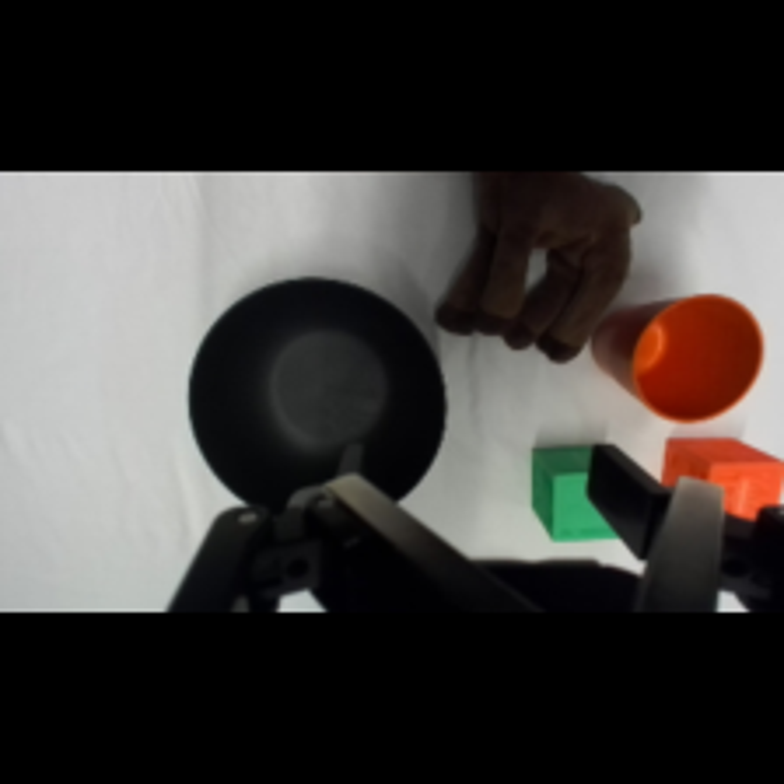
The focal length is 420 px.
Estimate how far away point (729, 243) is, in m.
0.320
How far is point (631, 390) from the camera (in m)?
0.273
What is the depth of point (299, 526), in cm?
10.7
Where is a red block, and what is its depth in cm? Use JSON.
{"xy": [726, 474], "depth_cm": 30.5}
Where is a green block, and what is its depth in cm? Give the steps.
Location: (565, 491)
Endpoints: (553, 450), (581, 541)
Size in the image = sqrt((581 - 553)^2 + (541 - 450)^2) = 95 px
Real size ≈ 7.0 cm
Distance = focal length * real size / size in the image = 420 * 7.0 / 95 = 30.9 cm
